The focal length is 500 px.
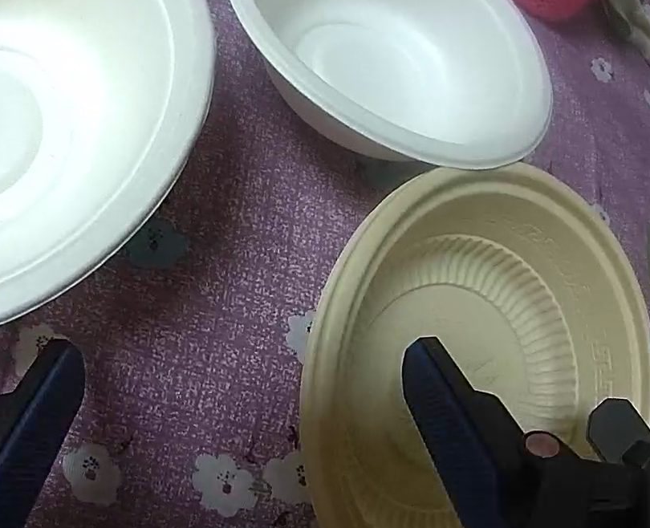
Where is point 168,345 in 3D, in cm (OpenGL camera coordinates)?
(-4.6, -2.5, -14.1)

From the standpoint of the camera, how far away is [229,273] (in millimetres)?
154

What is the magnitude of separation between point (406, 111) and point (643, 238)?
0.176 meters

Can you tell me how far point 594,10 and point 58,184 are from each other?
0.380 metres

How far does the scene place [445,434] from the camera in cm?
9.6

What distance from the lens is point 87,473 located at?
0.399 ft

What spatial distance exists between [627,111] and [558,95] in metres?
0.082

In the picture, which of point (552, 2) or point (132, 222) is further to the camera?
point (552, 2)

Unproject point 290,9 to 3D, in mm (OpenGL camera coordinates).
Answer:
(-12, 103, -182)

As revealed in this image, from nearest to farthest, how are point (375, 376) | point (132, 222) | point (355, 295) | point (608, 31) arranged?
point (132, 222)
point (355, 295)
point (375, 376)
point (608, 31)

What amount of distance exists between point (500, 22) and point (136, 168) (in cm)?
16.7

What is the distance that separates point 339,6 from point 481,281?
0.426 feet

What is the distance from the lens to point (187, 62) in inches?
4.35

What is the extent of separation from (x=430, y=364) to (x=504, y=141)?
0.283 feet

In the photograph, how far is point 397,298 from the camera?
0.558 feet

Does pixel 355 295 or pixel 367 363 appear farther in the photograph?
pixel 367 363

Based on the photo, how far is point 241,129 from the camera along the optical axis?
16.9cm

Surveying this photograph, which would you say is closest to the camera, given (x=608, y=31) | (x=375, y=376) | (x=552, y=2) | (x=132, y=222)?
(x=132, y=222)

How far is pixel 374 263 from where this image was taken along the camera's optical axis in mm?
128

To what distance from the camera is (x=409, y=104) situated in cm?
19.9

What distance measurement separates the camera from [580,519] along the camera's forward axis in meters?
0.063

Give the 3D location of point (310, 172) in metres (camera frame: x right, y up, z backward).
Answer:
(-0.005, 0.033, -0.176)

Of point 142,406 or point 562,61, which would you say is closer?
point 142,406
